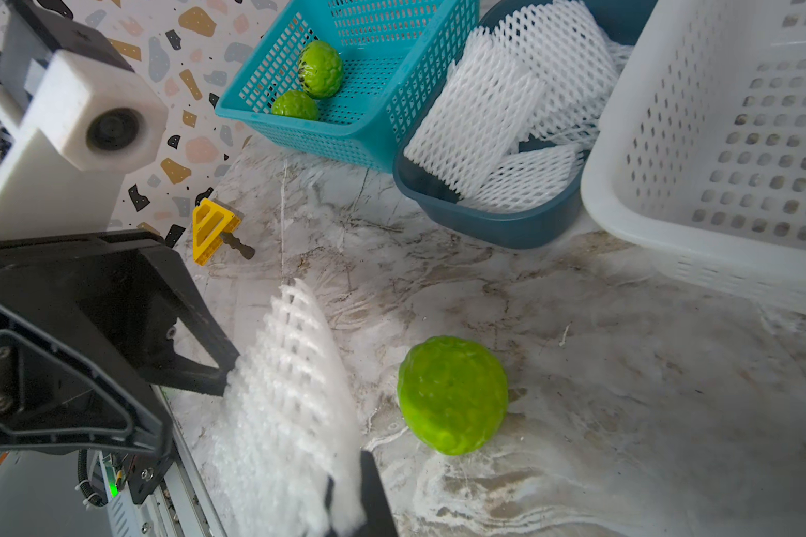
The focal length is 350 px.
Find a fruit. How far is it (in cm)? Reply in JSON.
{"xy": [451, 374], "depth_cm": 22.0}
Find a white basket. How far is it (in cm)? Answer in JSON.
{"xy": [719, 172], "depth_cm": 24.3}
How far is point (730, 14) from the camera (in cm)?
23.8
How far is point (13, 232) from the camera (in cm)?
14.2
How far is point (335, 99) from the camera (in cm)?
56.1
